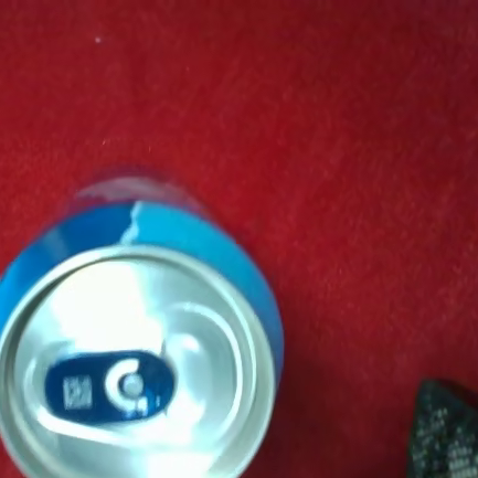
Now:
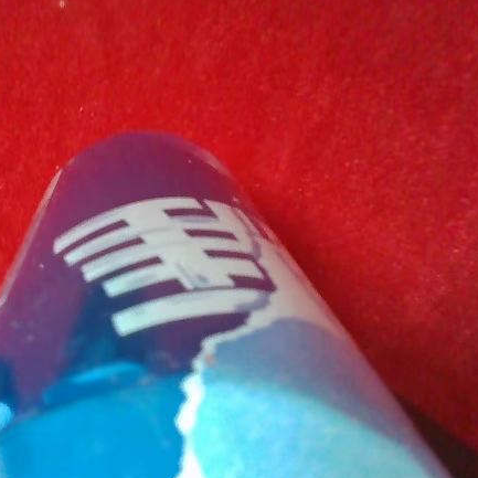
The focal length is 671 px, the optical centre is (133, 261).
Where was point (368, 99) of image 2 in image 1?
[376, 164]
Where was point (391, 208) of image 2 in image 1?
[388, 269]
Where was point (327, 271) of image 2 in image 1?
[322, 323]
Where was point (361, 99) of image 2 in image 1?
[370, 163]
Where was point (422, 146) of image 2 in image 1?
[421, 213]
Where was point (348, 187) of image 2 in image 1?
[349, 244]
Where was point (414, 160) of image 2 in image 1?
[413, 226]
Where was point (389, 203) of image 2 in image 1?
[386, 264]
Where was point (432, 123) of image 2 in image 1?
[432, 192]
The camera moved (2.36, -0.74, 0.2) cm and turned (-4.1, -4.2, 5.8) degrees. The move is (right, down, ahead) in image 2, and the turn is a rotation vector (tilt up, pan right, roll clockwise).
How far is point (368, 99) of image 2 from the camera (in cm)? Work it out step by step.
In image 1: (376, 164)
Lens distortion: small
Without the rotation = (376, 164) rotated by (4.1, 4.2, -5.8) degrees = (423, 83)
Parallax in x = 423 − 368 = 55 px
Pixels from centre = 423 − 133 = 290 px
Depth = (focal length × move right − pixels from centre × move ahead) / parallax = (671 × 2.36 − 290 × 0.2) / 55 = (1583.56 − 58) / 55 = 1525.56 / 55 = 27.7 cm
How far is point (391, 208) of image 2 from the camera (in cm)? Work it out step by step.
In image 1: (388, 269)
Lens distortion: small
Without the rotation = (388, 269) rotated by (4.1, 4.2, -5.8) degrees = (444, 191)
Parallax in x = 444 − 391 = 53 px
Pixels from centre = 444 − 133 = 311 px
Depth = (focal length × move right − pixels from centre × move ahead) / parallax = (671 × 2.36 − 311 × 0.2) / 53 = (1583.56 − 62.2) / 53 = 1521.36 / 53 = 28.7 cm
